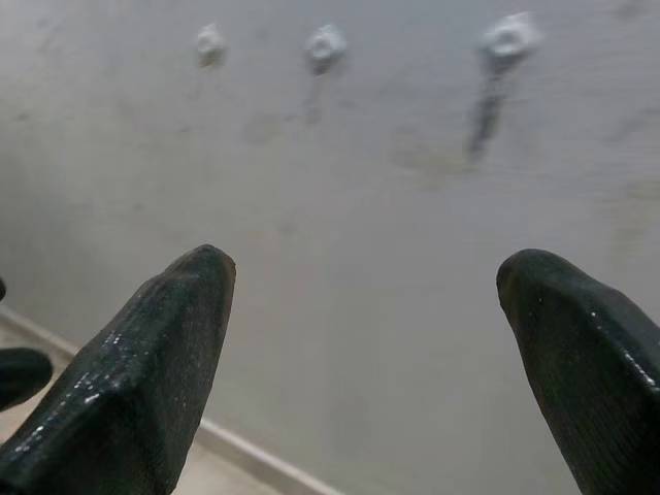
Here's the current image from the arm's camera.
please estimate depth for the surface at [193, 264]
(in cm)
Roughly 8.5 cm.
What is the Euclidean distance between the surface at [329, 469] and the surface at [617, 255] (cm)?
Somewhere around 68.3 cm.
Find the distance between the surface at [372, 53] and the camera. (in cm)
Looks like 53.2 cm.
